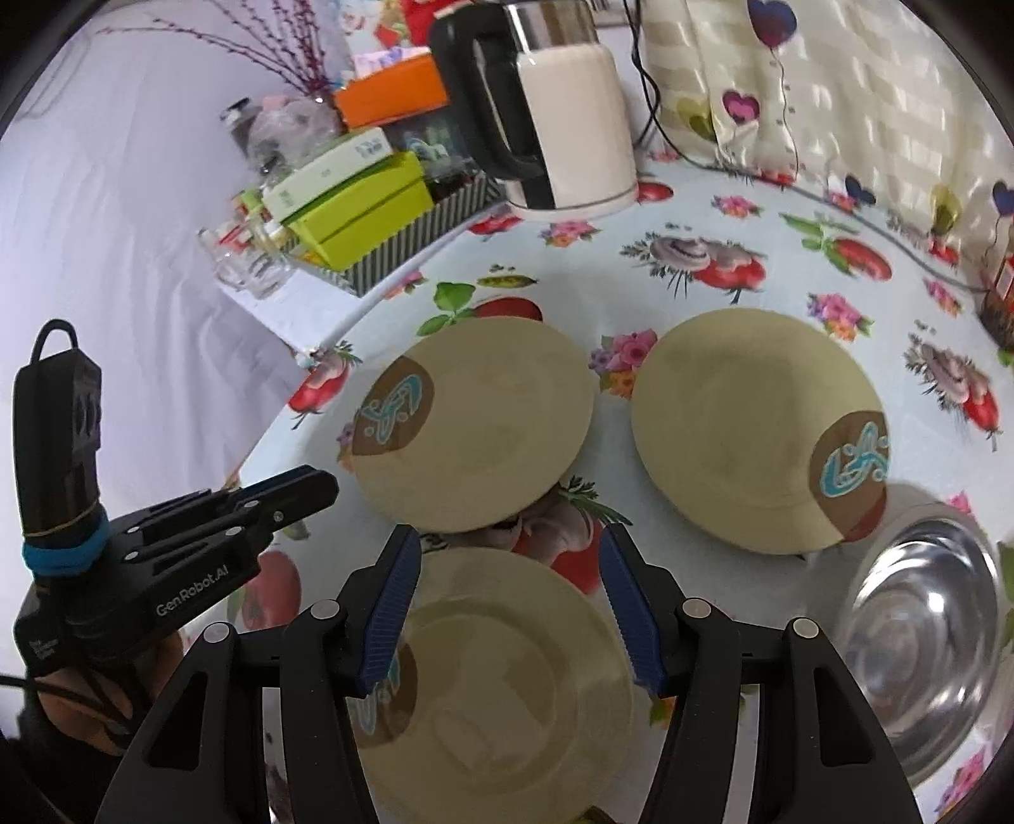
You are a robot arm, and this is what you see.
breadth of the smaller plate at column 469, row 427 ... 5.7 in.
depth to the white kettle ... 10.2 in.
